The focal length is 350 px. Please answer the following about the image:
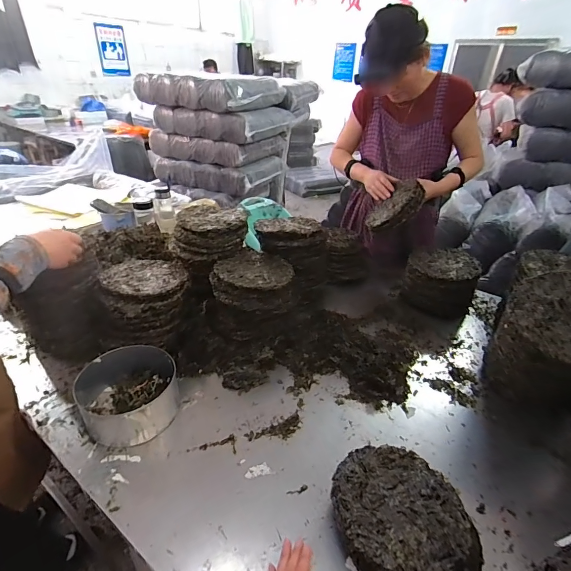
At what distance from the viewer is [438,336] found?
104.0 cm

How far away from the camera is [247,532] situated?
55.6 centimetres

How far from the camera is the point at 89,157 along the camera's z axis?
2.10 m

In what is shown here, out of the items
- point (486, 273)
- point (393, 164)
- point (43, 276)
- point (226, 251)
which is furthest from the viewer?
point (486, 273)

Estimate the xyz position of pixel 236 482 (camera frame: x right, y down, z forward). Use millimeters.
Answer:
(-87, 354, 624)

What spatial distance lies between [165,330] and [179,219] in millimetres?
350

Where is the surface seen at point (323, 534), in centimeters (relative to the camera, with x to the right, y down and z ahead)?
(6.1, 39.9, 55.8)

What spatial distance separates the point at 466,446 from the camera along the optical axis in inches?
28.23

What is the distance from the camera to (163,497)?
1.959 feet

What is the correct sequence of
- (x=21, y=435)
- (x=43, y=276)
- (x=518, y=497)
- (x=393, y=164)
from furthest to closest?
1. (x=393, y=164)
2. (x=43, y=276)
3. (x=21, y=435)
4. (x=518, y=497)

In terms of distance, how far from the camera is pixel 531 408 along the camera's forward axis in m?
0.81

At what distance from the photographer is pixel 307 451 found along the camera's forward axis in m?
0.68

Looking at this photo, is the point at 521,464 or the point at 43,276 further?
the point at 43,276

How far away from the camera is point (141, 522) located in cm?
55.9

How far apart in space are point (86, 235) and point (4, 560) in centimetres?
103.9

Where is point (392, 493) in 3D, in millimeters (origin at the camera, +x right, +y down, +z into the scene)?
(174, 337, 564)

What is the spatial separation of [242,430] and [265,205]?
1116mm

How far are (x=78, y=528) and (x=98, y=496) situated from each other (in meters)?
0.78

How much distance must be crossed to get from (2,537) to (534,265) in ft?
5.65

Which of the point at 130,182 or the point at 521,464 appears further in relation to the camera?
the point at 130,182

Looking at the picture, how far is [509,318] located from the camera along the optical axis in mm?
705

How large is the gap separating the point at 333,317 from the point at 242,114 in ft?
6.79
